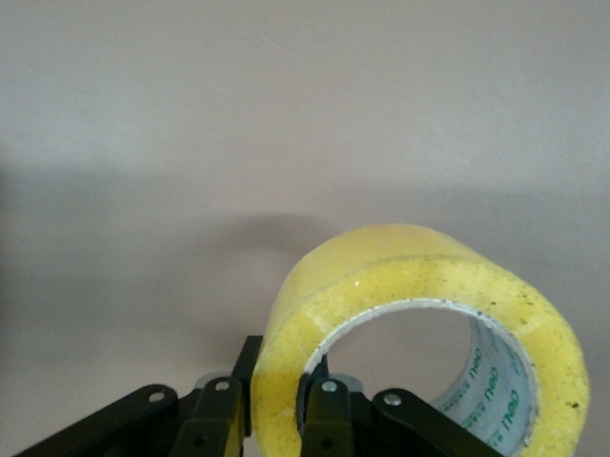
- depth diff the point at column 69, row 341 - the tape seen at column 418, row 286: 5.9 inches.
- closer one (the point at column 245, row 226, the point at column 472, row 276): The point at column 472, row 276.
- range to the point at column 154, row 100: 9.4 inches.
